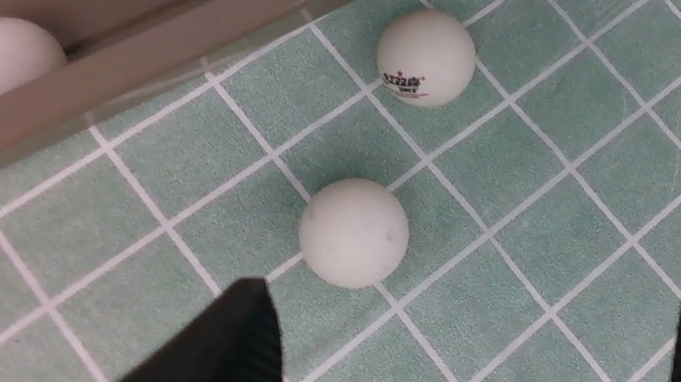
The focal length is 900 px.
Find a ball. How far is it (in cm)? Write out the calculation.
Pixel: (352, 234)
Edges: (314, 272), (392, 194)
Size in the image = √((392 - 314)² + (272 - 194)²) = 110 px
Real size ≈ 3.8 cm
Distance = focal length × real size / size in the image = 900 × 3.8 / 110 = 31.1 cm
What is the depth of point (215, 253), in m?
0.33
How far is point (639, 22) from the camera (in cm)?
41.5
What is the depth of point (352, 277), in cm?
31.6
